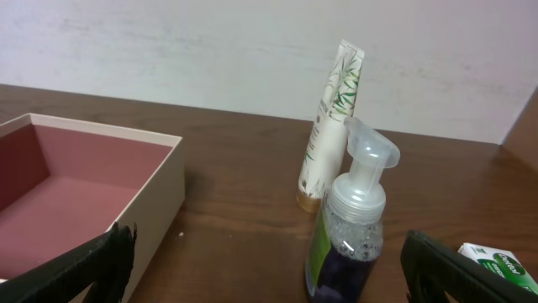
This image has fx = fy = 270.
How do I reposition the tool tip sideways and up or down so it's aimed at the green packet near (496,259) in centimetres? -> 24.1 cm to the right, 15.1 cm down
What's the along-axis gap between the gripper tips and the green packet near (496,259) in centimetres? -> 14.1 cm
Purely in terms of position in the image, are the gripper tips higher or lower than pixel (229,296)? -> higher
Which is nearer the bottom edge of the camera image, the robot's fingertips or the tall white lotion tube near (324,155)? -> the robot's fingertips
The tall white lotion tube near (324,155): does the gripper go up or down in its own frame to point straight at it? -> down
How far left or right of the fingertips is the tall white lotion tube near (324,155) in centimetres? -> 6.5 cm to the right
